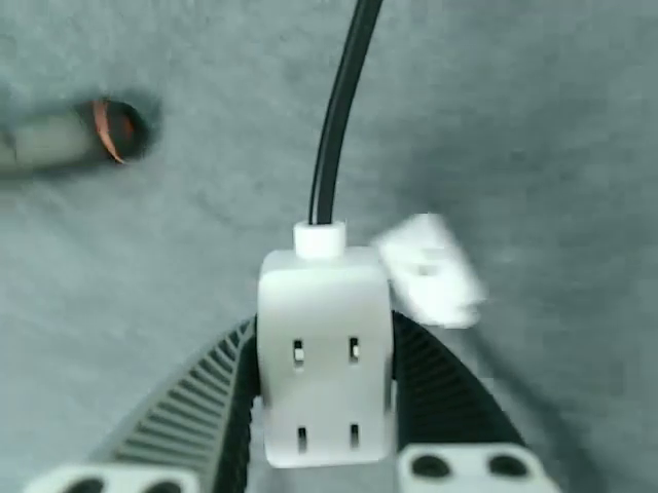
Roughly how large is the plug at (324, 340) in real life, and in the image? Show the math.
Physical span ≈ 5.8 cm
Edge pixels: (324, 226), (324, 464)
Span in the image = 464 - 226 = 238 px
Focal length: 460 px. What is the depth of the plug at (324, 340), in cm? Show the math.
Distance from the camera = focal length × physical span / span in the image = 460 × 5.8 / 238 = 11.2 cm
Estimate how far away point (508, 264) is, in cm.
24.4
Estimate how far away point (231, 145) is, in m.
0.245
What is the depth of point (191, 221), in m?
0.247
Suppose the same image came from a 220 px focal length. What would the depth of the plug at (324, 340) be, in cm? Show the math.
Distance from the camera = focal length × physical span / span in the image = 220 × 5.8 / 238 = 5.4 cm
